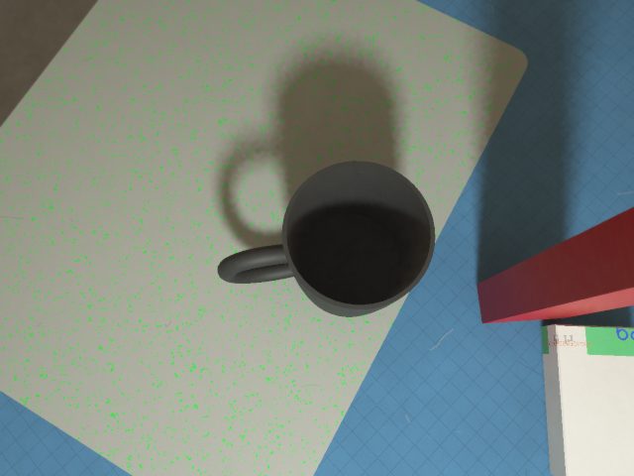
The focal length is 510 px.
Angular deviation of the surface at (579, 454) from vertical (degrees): 90
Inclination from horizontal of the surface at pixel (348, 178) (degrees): 89
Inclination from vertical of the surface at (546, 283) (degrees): 0
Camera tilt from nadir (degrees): 14
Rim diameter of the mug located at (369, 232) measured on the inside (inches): 2.7
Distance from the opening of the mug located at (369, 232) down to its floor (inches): 3.0
